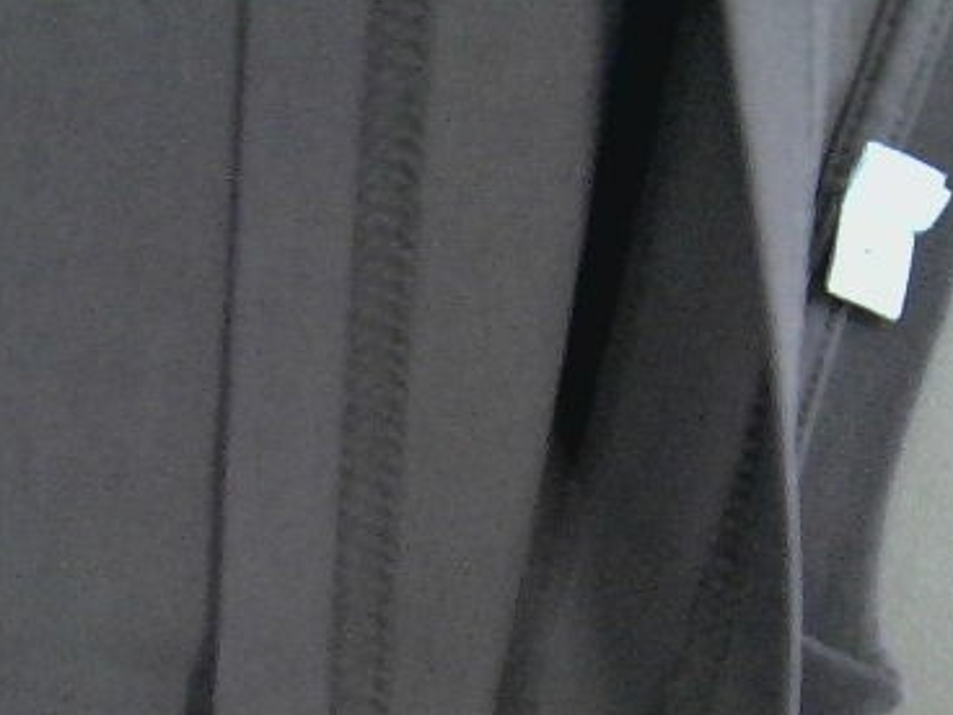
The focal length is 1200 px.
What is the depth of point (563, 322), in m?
0.145
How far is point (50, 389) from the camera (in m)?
0.136
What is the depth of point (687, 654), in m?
0.154
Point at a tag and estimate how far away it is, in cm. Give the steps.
Pixel: (881, 231)
Endpoints: (848, 307), (911, 156)
Size in the image = sqrt((911 - 848)^2 + (307 - 156)^2) = 164 px
Actual size: about 2.0 cm
Depth = focal length * actual size / size in the image = 1200 * 2.0 / 164 = 14.6 cm
